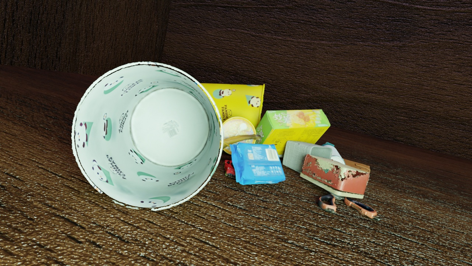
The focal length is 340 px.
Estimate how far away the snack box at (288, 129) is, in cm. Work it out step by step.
Edges: (256, 128), (329, 126)
Actual span ≈ 23.3 cm
Span in pixels = √((329 − 256)² + (128 − 126)²) = 73 px
Distance from the camera = focal length × actual span / span in pixels = 340 × 23.3 / 73 = 108.5 cm
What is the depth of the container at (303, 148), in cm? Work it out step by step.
Edges: (284, 149), (330, 158)
Actual span ≈ 13.9 cm
Span in pixels = √((330 − 284)² + (158 − 149)²) = 47 px
Distance from the camera = focal length × actual span / span in pixels = 340 × 13.9 / 47 = 100.6 cm
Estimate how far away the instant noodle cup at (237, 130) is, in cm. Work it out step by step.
Edges: (231, 117), (231, 154)
Actual span ≈ 11.7 cm
Span in pixels = 154 − 117 = 37 px
Distance from the camera = focal length × actual span / span in pixels = 340 × 11.7 / 37 = 107.5 cm
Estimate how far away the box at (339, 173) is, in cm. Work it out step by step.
Edges: (302, 166), (367, 183)
Actual span ≈ 16.8 cm
Span in pixels = √((367 − 302)² + (183 − 166)²) = 67 px
Distance from the camera = focal length × actual span / span in pixels = 340 × 16.8 / 67 = 85.3 cm
